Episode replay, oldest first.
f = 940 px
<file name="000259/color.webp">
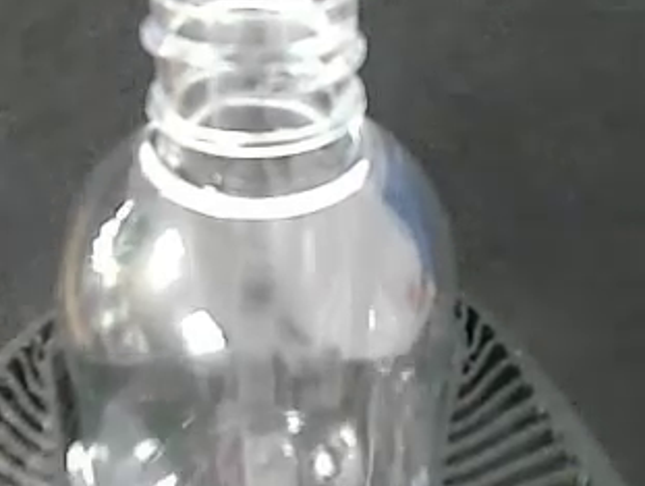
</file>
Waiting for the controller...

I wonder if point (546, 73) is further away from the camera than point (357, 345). Yes.
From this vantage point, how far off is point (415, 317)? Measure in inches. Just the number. 4
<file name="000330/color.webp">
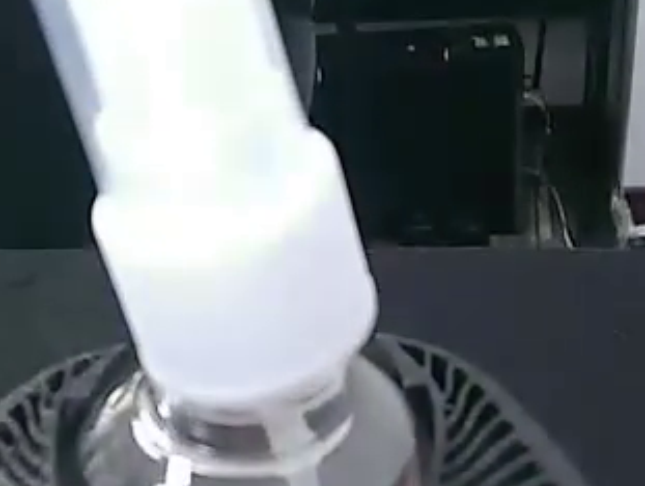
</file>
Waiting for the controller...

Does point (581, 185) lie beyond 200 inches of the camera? No.
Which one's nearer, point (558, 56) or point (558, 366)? point (558, 366)
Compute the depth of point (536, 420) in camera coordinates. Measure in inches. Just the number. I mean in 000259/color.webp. 4
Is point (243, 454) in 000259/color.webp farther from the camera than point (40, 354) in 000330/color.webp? No.
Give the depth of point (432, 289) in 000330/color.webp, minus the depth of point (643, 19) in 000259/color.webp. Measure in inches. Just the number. 5
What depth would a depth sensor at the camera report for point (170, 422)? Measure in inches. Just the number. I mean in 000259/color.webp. 4
